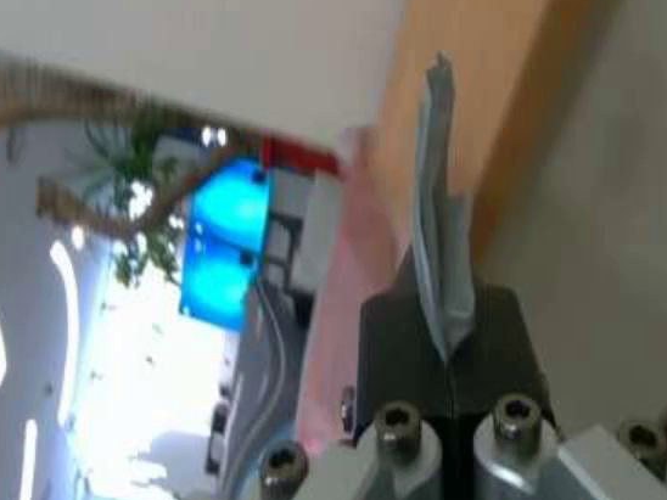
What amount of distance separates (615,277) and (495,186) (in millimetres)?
99

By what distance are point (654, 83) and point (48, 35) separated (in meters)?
0.64

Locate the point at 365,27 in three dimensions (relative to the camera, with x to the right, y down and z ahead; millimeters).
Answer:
(35, -176, 619)

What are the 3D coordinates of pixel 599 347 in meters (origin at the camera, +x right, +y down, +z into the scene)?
(0.150, 0.041, 0.325)

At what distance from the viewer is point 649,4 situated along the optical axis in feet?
0.65

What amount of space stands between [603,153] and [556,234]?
41 mm

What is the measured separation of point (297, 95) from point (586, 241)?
45.3 cm

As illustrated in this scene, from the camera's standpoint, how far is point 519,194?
10.12 inches

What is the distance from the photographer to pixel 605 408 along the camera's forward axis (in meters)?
0.36

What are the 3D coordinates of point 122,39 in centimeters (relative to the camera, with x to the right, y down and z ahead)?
(-22.8, -17.2, 66.2)

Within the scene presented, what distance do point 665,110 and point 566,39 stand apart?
0.07 metres

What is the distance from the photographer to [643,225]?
10.47 inches

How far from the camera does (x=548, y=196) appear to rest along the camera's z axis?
258 mm

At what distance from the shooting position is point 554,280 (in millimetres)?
292

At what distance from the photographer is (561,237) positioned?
0.898 ft

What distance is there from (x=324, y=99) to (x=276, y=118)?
0.201 ft

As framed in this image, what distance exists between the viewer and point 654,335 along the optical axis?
0.32 metres

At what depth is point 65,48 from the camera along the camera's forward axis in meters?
0.68
